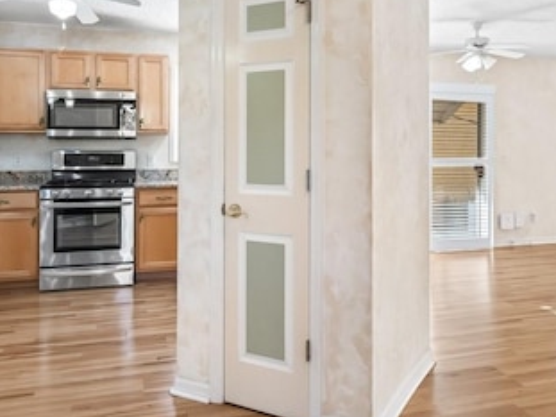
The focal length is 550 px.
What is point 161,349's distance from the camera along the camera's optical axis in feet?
11.9

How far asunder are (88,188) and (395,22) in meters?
3.54

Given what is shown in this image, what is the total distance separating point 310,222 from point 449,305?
8.19 feet

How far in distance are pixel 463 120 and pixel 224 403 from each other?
5336 mm

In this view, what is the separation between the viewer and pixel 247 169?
2698mm

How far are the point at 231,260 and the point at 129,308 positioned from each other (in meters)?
2.09

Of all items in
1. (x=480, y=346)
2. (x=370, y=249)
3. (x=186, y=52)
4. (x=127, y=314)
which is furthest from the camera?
(x=127, y=314)

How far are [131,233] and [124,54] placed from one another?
1770 millimetres

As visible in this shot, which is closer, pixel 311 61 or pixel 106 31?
pixel 311 61

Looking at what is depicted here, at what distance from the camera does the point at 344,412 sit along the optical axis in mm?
2485

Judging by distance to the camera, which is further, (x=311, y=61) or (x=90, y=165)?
(x=90, y=165)

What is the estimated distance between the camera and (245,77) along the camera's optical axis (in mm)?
2642

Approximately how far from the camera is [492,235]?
7081 mm

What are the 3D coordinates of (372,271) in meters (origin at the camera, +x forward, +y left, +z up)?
(2.38, -0.41, -0.26)

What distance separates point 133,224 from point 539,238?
518 cm

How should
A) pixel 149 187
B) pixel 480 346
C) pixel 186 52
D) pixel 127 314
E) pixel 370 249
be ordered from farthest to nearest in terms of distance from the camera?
pixel 149 187 → pixel 127 314 → pixel 480 346 → pixel 186 52 → pixel 370 249

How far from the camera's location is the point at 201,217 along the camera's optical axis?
286 centimetres

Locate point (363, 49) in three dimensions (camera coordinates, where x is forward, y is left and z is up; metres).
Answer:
(2.29, -0.37, 0.69)

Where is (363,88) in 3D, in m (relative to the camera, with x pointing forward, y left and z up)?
(2.32, -0.37, 0.52)

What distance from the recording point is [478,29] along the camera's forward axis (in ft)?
17.2

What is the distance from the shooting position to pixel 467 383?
9.85 feet

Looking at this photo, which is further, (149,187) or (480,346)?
(149,187)

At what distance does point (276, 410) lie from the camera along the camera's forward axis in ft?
8.88
